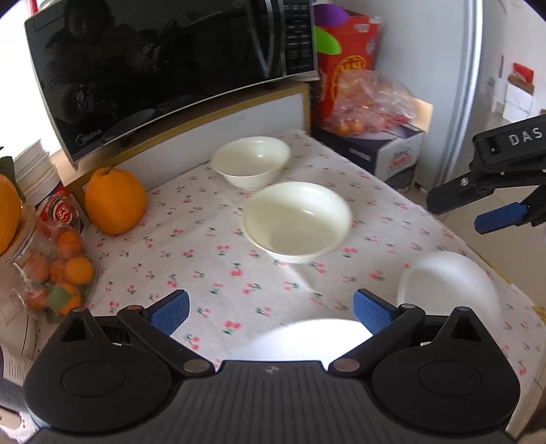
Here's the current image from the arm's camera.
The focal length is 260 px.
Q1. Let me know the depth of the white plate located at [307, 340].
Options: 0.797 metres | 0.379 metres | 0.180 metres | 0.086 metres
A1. 0.180 metres

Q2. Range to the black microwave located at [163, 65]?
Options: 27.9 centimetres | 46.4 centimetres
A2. 27.9 centimetres

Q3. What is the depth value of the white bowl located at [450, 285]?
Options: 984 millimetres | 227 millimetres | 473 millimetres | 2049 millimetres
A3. 227 millimetres

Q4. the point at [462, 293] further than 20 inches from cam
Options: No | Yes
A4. No

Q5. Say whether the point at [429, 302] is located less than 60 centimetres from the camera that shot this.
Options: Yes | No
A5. Yes

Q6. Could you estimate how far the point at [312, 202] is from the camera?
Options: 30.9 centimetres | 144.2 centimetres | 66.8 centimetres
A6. 30.9 centimetres

